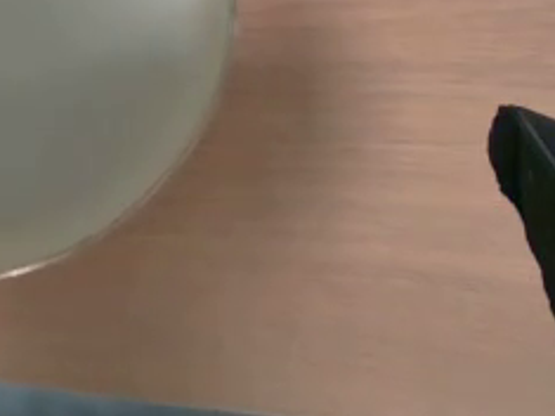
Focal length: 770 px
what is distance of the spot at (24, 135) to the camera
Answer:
18.9 centimetres
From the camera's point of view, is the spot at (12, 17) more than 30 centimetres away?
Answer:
no
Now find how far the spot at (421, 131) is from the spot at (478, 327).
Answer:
4.8 centimetres
